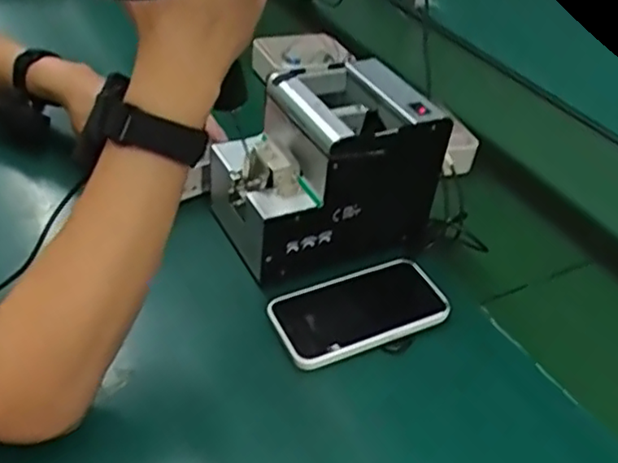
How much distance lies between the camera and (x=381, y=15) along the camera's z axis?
4.056 feet

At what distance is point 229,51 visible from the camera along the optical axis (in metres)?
0.425

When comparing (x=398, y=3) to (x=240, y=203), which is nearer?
(x=240, y=203)

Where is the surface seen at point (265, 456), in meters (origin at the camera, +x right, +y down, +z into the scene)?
(-0.044, 0.226, 0.652)

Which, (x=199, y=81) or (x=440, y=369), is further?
(x=440, y=369)

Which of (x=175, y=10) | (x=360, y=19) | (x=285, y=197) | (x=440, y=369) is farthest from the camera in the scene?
(x=360, y=19)

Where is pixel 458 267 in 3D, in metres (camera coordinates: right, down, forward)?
(0.143, 0.035, 0.625)

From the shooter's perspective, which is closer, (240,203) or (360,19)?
(240,203)

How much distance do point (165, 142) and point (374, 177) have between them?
210mm

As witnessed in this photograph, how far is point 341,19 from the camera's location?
121.9cm

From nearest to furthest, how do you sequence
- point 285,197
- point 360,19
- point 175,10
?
point 175,10 → point 285,197 → point 360,19

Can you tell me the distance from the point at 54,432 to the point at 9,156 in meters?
0.447

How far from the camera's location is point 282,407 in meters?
0.649

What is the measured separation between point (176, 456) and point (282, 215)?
26.3 centimetres

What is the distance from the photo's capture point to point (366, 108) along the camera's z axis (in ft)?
1.972

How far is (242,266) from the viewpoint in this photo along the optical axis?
0.594 m

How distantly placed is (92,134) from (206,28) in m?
0.103

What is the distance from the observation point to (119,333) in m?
0.424

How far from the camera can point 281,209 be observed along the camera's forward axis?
55.4cm

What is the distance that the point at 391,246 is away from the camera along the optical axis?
0.645 metres

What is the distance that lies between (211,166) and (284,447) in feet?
0.957

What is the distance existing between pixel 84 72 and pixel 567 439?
0.591m

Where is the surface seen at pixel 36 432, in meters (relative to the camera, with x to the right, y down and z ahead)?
(-0.173, 0.128, 0.414)
